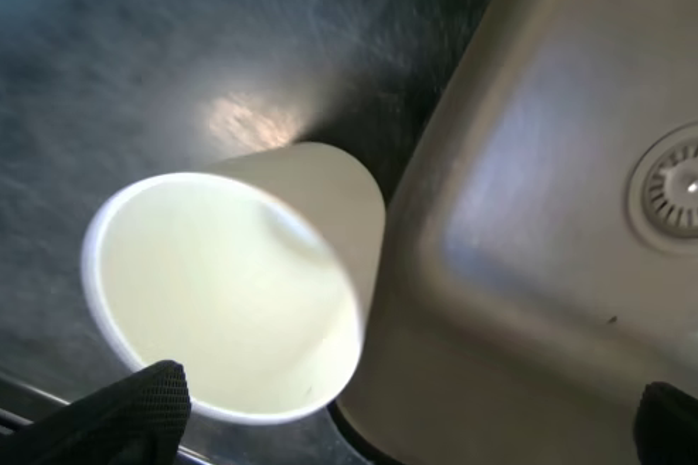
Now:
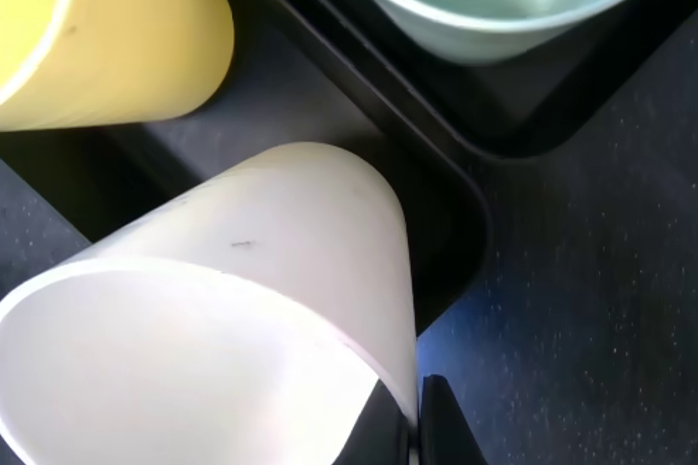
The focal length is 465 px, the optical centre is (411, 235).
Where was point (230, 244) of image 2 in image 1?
moved
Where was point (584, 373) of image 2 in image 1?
out of view
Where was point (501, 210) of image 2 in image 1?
out of view
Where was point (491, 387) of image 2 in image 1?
out of view
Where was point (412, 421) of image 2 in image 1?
on the gripper
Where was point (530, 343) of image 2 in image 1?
out of view
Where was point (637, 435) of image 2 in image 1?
out of view
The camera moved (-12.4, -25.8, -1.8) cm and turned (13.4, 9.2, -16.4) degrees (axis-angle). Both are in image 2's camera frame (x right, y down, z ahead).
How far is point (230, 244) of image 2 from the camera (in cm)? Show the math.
Same point in image 1: it moved, so can't triangulate
Depth by eye ≈ 7.2 cm
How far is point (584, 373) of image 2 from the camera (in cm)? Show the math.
Same point in image 1: out of view, so can't triangulate
Depth by eye ≈ 16.8 cm
